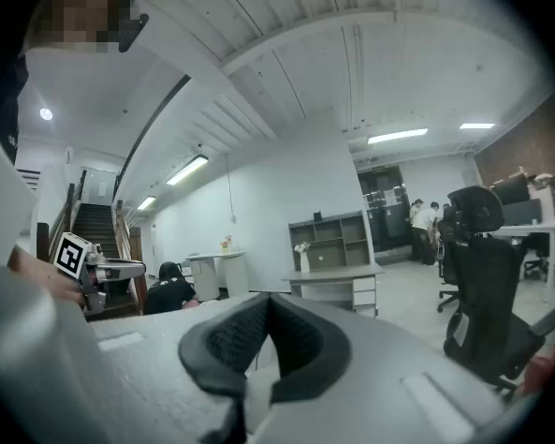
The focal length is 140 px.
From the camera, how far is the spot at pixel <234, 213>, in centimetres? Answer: 242.4 centimetres
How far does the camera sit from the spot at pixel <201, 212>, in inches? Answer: 110.3 inches
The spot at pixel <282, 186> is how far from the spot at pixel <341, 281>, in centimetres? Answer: 147.9 centimetres
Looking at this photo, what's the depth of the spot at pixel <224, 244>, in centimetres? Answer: 232.3 centimetres
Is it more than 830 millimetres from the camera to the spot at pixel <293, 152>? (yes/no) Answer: yes
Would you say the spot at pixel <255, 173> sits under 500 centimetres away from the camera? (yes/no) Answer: yes
